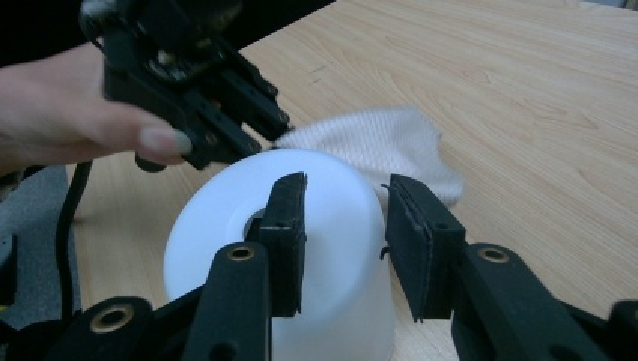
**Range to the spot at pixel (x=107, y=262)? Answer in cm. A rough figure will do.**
28 centimetres.

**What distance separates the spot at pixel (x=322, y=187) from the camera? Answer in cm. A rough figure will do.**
12 centimetres.

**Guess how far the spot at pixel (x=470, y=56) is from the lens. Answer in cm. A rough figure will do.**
36 centimetres.

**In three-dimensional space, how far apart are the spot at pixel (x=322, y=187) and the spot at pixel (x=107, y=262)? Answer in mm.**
251 millimetres.

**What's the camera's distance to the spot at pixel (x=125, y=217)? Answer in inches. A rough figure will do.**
12 inches.

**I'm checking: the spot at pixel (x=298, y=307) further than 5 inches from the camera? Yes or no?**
No.

